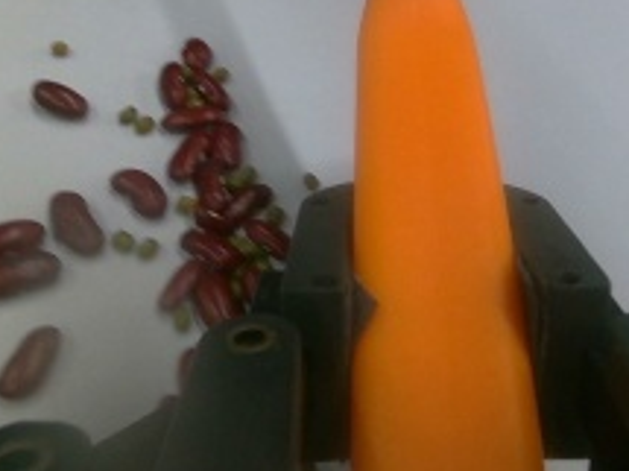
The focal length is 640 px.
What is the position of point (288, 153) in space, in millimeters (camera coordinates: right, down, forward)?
(-7, -23, 177)

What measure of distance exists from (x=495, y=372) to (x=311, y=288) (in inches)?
0.93

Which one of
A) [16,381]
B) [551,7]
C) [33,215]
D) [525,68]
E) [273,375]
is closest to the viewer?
[273,375]

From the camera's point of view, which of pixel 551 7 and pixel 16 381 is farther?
pixel 551 7

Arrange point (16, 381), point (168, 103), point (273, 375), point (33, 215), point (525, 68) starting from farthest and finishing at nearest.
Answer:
point (525, 68) → point (168, 103) → point (33, 215) → point (16, 381) → point (273, 375)

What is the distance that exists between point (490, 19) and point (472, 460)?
204mm

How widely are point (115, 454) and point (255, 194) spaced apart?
0.338ft

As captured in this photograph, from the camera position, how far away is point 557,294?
0.073 meters

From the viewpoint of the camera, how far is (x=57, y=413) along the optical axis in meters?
0.129

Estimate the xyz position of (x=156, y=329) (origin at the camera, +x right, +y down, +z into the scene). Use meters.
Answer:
(-0.034, 0.020, 0.142)

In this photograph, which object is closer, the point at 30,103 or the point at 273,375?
the point at 273,375

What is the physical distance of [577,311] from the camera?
0.240ft

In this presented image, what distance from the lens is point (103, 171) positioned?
0.163 metres

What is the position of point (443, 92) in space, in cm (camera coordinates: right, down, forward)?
(1.7, -1.9, 8.1)

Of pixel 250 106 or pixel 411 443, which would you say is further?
pixel 250 106

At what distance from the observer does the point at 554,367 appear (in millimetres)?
75

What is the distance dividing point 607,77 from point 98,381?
7.92 inches

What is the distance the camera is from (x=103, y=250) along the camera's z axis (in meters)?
0.151

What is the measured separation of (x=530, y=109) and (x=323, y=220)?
14.2cm

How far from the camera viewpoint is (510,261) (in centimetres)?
8.1

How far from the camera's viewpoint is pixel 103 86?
0.179 metres

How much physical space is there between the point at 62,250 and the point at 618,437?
12.2 cm

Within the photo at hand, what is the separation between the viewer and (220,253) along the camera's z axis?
0.502ft
